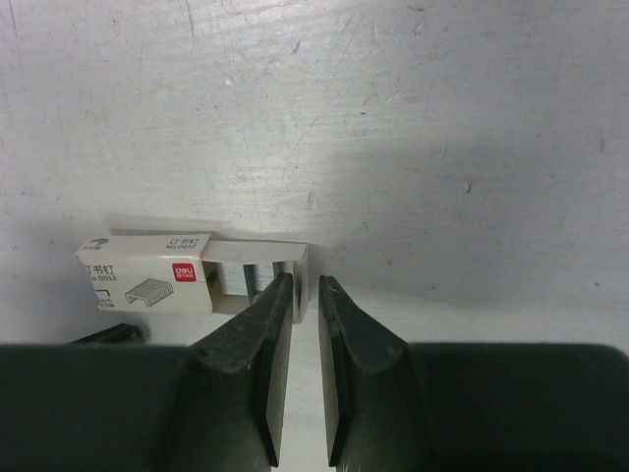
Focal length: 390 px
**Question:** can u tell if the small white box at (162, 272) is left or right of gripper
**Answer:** Left.

